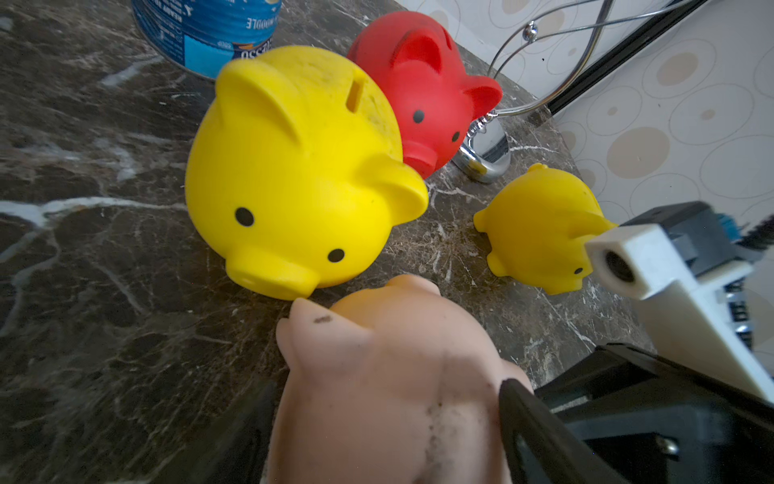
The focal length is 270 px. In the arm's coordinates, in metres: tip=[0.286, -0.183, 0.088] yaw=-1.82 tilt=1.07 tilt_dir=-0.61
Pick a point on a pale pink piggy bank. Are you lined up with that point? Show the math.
Pale pink piggy bank: at (388, 412)
Where the gripper would land, going straight down: (383, 394)
Gap right in the picture: about -0.004 m
Gap up in the picture: about -0.005 m
Picture right, in the arm's axes = (cos(yaw), sin(yaw)) = (cos(-1.82), sin(-1.82)) = (-0.247, -0.969)
Picture up, in the arm's axes = (-sin(yaw), cos(yaw)) = (0.969, -0.247)
Move = gap right * picture right + gap up * picture up = -0.004 * (-0.247, -0.969) + (-0.005) * (0.969, -0.247) = (-0.004, 0.005) m
Goal = tip + move = (0.286, -0.183) + (-0.004, 0.005) = (0.282, -0.178) m
Distance to move = sqrt((-0.004)^2 + 0.005^2) = 0.006 m
Lined up (within 0.02 m)? 0.006 < 0.02, so yes
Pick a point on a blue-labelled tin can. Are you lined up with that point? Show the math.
Blue-labelled tin can: at (202, 32)
Where the gripper would land, going straight down: (383, 394)
Gap right in the picture: about -0.102 m
Gap up in the picture: about 0.183 m
Picture right, in the arm's axes = (cos(yaw), sin(yaw)) = (cos(-1.82), sin(-1.82)) = (-0.247, -0.969)
Picture up, in the arm's axes = (-sin(yaw), cos(yaw)) = (0.969, -0.247)
Move = gap right * picture right + gap up * picture up = -0.102 * (-0.247, -0.969) + 0.183 * (0.969, -0.247) = (0.203, 0.054) m
Goal = tip + move = (0.286, -0.183) + (0.203, 0.054) = (0.489, -0.129) m
Distance to move = sqrt(0.203^2 + 0.054^2) = 0.210 m
Lined up (within 0.02 m)? 0.210 >= 0.02, so no
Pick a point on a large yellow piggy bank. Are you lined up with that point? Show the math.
Large yellow piggy bank: at (302, 187)
Where the gripper would land, going straight down: (383, 394)
Gap right in the picture: about -0.040 m
Gap up in the picture: about 0.064 m
Picture right, in the arm's axes = (cos(yaw), sin(yaw)) = (cos(-1.82), sin(-1.82)) = (-0.247, -0.969)
Picture up, in the arm's axes = (-sin(yaw), cos(yaw)) = (0.969, -0.247)
Move = gap right * picture right + gap up * picture up = -0.040 * (-0.247, -0.969) + 0.064 * (0.969, -0.247) = (0.072, 0.023) m
Goal = tip + move = (0.286, -0.183) + (0.072, 0.023) = (0.358, -0.160) m
Distance to move = sqrt(0.072^2 + 0.023^2) = 0.076 m
Lined up (within 0.02 m)? 0.076 >= 0.02, so no
